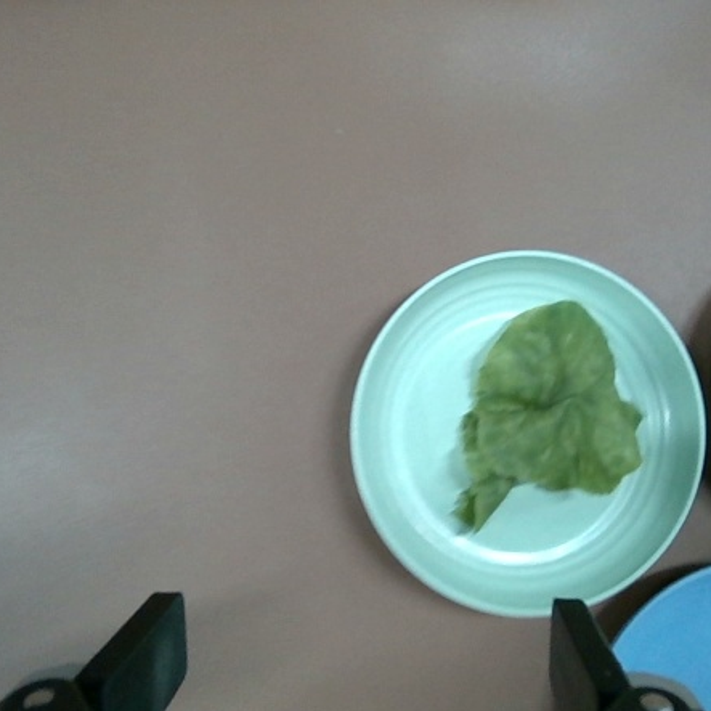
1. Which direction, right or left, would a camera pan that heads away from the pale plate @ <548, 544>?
Left
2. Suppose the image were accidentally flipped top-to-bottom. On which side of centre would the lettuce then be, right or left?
Right
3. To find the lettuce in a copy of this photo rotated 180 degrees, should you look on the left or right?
Left
